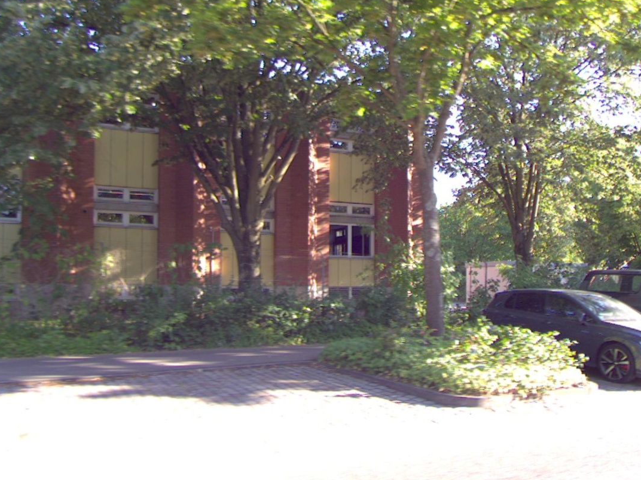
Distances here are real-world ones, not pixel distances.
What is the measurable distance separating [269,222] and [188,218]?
369cm

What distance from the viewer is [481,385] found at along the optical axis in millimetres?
7862

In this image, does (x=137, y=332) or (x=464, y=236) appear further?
(x=464, y=236)

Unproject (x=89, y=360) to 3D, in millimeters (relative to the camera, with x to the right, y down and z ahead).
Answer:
(-3906, 1962, 9770)

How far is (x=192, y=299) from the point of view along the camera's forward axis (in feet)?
43.7

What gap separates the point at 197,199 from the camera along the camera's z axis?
23.1 metres

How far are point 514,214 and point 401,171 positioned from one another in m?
5.47

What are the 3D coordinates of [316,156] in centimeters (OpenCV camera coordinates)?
(-21, -344, 2563)

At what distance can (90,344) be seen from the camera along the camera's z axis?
11.5 meters

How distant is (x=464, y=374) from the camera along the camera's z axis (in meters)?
7.99

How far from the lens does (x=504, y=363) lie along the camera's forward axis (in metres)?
8.37

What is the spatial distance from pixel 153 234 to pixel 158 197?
1396 mm

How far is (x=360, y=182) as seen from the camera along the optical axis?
2675 cm

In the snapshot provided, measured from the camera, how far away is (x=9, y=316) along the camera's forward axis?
40.2ft

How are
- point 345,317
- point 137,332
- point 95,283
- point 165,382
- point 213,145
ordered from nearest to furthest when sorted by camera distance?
1. point 165,382
2. point 137,332
3. point 95,283
4. point 345,317
5. point 213,145

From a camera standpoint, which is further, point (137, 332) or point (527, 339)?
point (137, 332)

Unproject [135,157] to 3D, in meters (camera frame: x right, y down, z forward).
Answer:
(-7.16, -3.03, 22.91)

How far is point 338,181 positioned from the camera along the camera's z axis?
26292 mm

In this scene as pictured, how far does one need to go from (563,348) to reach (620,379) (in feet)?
4.30

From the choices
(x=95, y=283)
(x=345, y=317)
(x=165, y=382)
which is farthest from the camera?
(x=345, y=317)

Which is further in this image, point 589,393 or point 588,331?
point 588,331

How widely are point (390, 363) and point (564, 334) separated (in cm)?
272

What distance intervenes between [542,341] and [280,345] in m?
5.17
